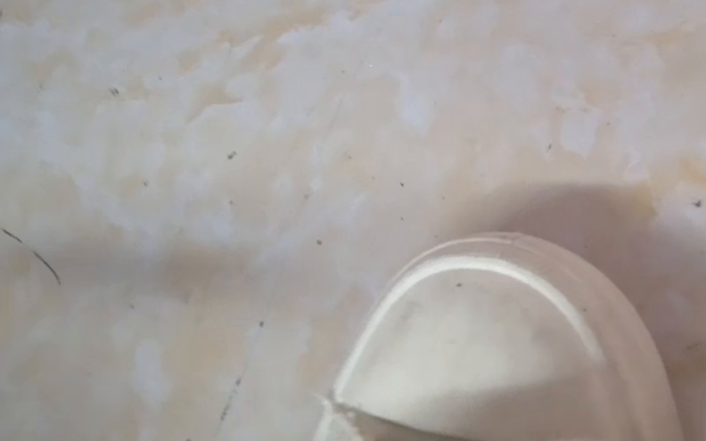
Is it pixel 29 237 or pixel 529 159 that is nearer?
pixel 529 159

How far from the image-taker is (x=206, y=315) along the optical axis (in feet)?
0.83

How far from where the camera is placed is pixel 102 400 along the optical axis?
0.26 m

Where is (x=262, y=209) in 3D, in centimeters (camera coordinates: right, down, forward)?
(-3.2, -0.2, 25.9)

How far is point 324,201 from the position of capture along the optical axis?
0.25 m

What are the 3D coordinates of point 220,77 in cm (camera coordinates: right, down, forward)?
(-5.1, -5.4, 29.7)

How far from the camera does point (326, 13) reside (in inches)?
11.07

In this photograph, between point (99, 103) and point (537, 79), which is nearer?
point (537, 79)

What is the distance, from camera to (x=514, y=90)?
0.22 metres

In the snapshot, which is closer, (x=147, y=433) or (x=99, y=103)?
(x=147, y=433)

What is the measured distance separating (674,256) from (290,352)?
0.14 meters

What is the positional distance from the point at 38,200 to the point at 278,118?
0.401ft

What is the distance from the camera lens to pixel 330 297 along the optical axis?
0.23 meters

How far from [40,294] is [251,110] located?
0.382 ft

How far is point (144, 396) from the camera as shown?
253 mm

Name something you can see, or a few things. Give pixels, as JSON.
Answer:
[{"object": "toe cap", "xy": [480, 350]}]

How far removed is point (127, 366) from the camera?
263mm

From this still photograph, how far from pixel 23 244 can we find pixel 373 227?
0.559 feet
